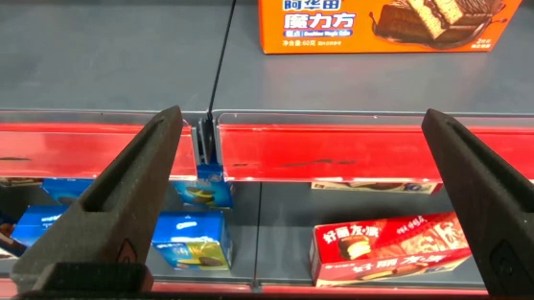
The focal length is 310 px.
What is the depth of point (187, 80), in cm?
22.4
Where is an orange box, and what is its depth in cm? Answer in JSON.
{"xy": [389, 3], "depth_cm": 21.1}
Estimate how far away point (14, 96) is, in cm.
21.5
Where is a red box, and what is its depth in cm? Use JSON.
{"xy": [398, 248], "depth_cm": 42.7}
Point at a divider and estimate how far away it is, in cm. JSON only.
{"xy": [207, 137], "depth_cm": 21.1}
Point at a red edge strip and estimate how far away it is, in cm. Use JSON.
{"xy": [361, 150], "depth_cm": 20.5}
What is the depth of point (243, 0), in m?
0.291
